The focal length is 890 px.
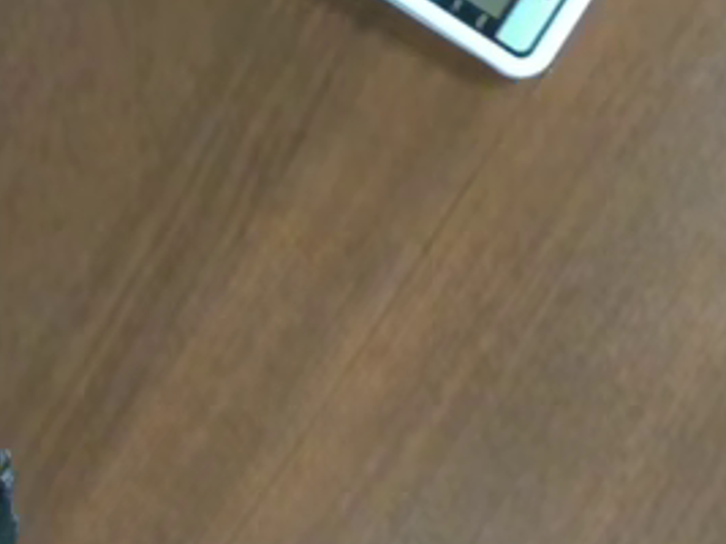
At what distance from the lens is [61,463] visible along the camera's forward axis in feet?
1.143

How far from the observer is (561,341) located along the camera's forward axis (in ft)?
1.052

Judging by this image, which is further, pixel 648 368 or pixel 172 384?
pixel 172 384

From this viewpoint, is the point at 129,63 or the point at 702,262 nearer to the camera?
the point at 702,262

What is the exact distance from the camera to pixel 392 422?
12.99 inches

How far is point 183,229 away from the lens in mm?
341

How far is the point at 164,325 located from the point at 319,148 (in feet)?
0.290

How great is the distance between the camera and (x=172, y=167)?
0.341 metres

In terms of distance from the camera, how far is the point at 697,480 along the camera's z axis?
31.4cm

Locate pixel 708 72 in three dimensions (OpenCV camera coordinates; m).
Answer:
(0.127, -0.073, 0.312)

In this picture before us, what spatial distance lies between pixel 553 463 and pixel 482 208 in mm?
96

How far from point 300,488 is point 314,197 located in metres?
0.107

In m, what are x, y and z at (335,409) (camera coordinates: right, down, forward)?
(-0.009, 0.050, 0.333)

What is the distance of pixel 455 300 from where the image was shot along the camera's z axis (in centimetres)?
32.6

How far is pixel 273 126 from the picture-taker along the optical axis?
1.100ft

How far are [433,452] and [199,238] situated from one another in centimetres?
11.8

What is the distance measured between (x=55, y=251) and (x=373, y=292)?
12.4 centimetres

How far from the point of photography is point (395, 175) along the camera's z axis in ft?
1.079

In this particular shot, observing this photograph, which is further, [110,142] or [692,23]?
[110,142]

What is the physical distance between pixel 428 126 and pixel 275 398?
0.116 meters

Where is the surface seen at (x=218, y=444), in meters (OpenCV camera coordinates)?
(-0.053, 0.063, 0.340)
